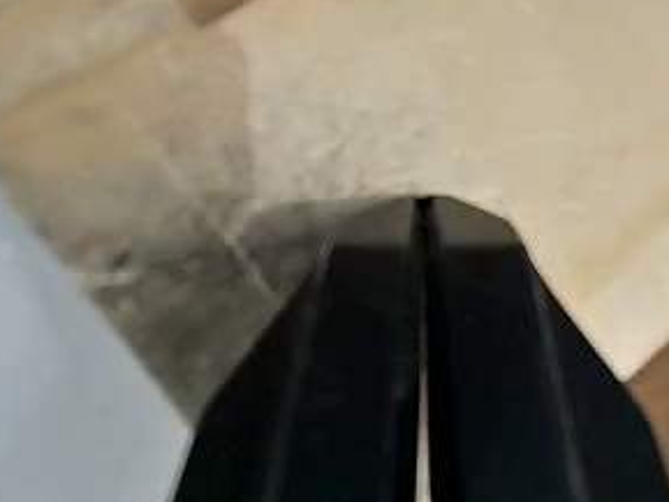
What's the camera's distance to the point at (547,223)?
I'd estimate 0.105 m.
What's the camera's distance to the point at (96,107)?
I'd estimate 0.101 m.
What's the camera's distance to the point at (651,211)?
I'd estimate 0.109 m.
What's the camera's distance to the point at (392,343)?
I'd estimate 0.067 m.
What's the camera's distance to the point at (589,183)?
I'd estimate 0.108 m.
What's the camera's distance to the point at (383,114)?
I'd estimate 0.105 m.
